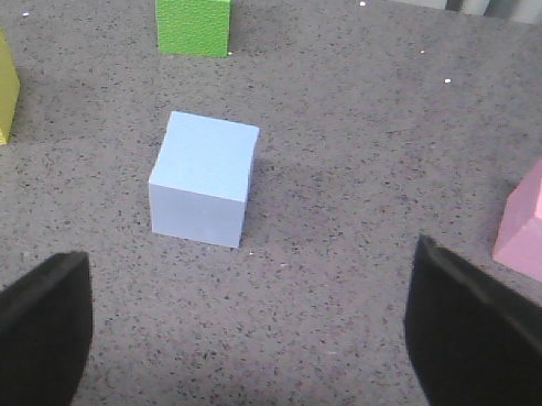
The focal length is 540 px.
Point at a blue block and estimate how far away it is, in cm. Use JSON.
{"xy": [199, 178], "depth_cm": 32.6}
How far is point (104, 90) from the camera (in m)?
0.446
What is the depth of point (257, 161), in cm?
41.7
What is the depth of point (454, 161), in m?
0.434
